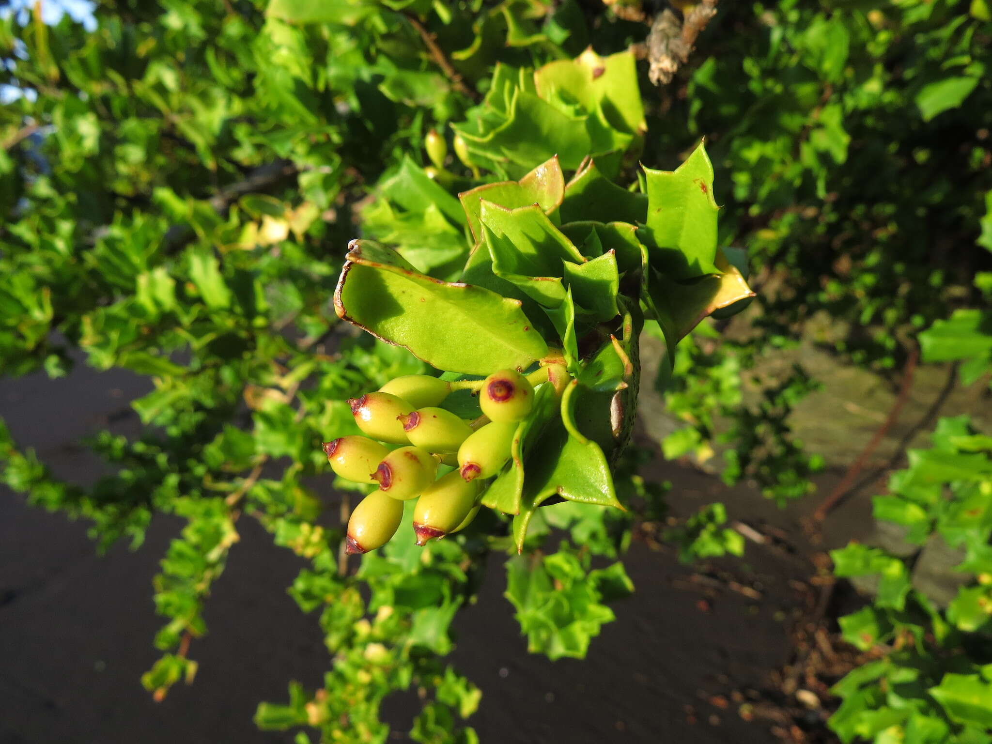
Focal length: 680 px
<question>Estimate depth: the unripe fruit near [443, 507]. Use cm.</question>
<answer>8.0 centimetres</answer>
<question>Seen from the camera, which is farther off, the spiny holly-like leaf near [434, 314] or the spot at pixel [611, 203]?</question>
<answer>The spot at pixel [611, 203]</answer>
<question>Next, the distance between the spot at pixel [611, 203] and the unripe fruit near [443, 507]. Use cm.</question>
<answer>5.9 centimetres</answer>
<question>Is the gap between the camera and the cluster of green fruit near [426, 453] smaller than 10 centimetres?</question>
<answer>Yes</answer>
